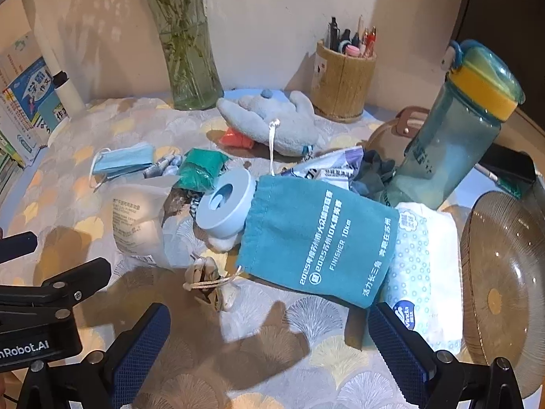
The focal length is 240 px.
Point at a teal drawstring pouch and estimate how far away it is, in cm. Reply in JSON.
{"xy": [313, 236], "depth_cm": 19.1}
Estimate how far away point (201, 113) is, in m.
0.355
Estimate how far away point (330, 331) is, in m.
0.205
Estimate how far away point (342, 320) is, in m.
0.209
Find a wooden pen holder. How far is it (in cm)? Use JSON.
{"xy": [342, 79], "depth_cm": 29.4}
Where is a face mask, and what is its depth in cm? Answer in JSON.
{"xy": [113, 164], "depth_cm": 26.5}
